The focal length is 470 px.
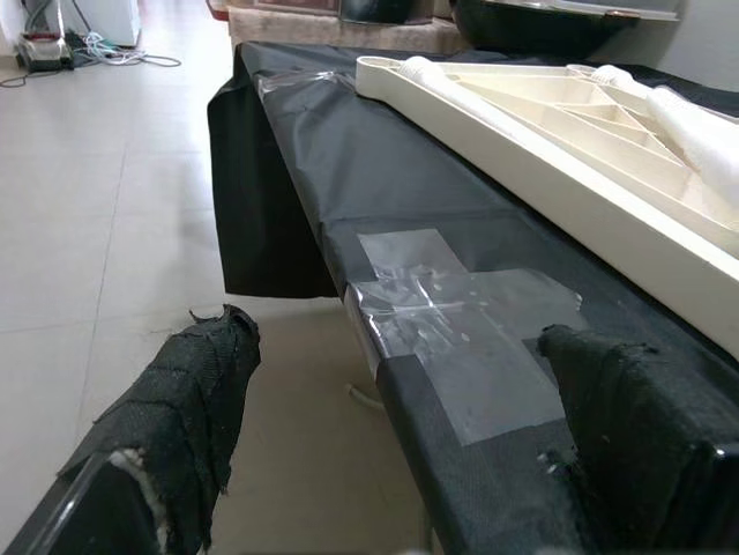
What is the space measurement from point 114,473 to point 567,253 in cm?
28.0

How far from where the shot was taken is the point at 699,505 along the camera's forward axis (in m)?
0.062

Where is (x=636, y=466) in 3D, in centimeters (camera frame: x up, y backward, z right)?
(-2.9, -7.2, 4.1)

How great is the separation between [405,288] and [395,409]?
7.2cm

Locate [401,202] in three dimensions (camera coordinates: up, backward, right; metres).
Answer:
(0.052, -0.321, 0.020)

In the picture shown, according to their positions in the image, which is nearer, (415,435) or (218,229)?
(415,435)

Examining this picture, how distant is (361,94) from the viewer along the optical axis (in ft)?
1.735

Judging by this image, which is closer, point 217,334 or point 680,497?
point 680,497

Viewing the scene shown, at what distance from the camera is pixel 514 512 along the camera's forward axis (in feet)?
0.478

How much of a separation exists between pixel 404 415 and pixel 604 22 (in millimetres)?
898

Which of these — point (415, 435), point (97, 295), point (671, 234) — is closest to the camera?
point (415, 435)

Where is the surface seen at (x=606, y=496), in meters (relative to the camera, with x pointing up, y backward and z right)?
(-0.038, -0.080, 0.041)

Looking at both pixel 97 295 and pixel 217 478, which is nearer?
pixel 217 478

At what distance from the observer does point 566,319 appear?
9.20 inches

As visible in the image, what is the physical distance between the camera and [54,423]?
2.809 ft

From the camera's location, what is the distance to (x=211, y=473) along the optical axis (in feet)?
0.248

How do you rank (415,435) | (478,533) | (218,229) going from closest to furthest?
(478,533) → (415,435) → (218,229)

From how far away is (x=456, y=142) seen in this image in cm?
41.1

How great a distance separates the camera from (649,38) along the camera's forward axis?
0.875m

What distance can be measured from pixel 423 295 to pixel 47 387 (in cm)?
97.1

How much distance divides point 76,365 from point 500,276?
100.0 centimetres

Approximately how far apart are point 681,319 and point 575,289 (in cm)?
5.8

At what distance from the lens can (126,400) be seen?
68mm
